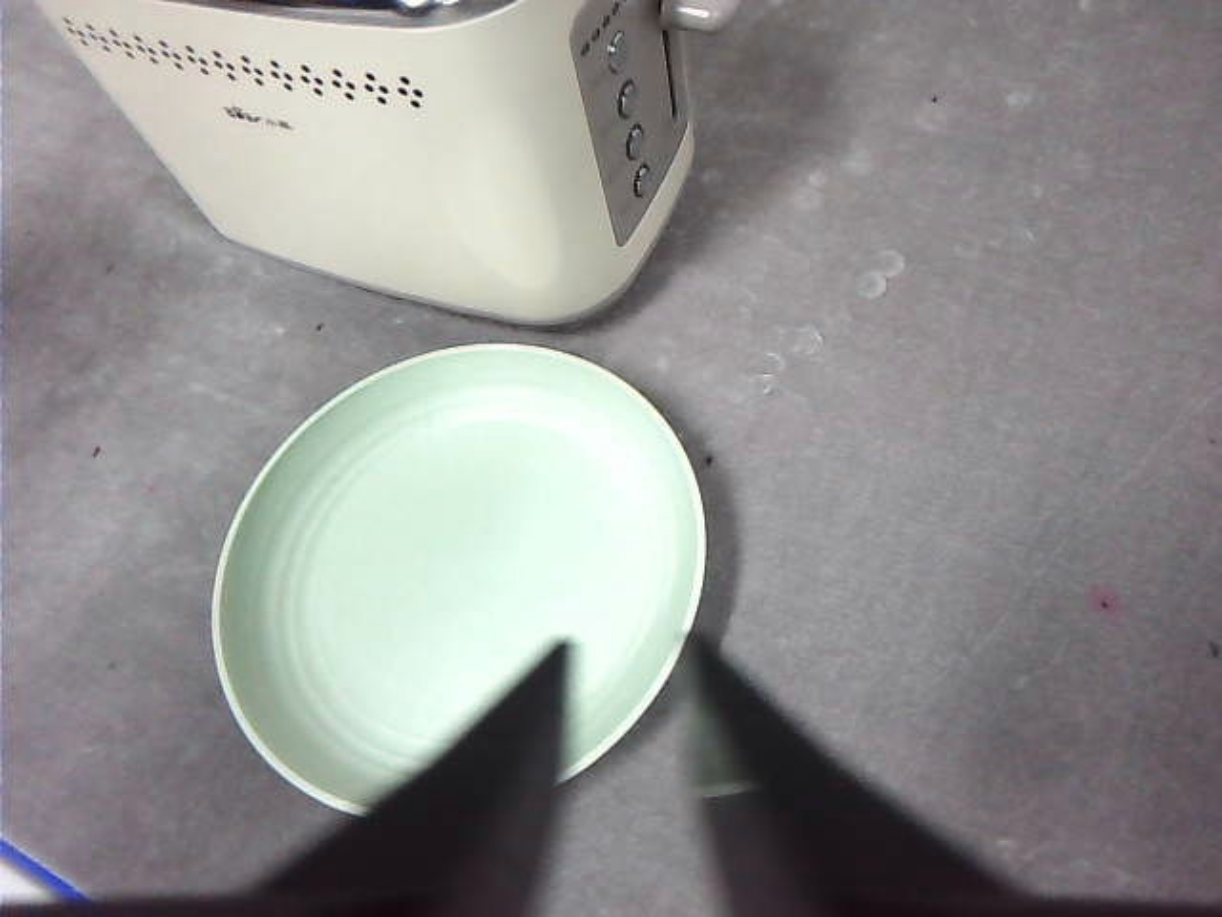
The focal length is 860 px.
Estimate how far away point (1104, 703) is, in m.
0.303
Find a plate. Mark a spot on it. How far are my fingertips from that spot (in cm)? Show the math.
Where the fingertips would meet: pixel (633, 662), depth ≈ 12.3 cm
Plate: pixel (489, 501), depth ≈ 37.5 cm
Ahead = object depth − fingertip depth = 37.5 − 12.3 = 25.2 cm
Right of the fingertips ≈ -6.0 cm
Down from the fingertips ≈ -1.0 cm
Distance = √(ahead² + right² + down²) = √(25.2² + (-6.0)² + (-1.0)²) = 25.9 cm
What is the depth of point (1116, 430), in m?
0.351
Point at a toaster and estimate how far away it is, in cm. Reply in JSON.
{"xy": [482, 157], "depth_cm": 31.3}
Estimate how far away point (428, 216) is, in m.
0.351
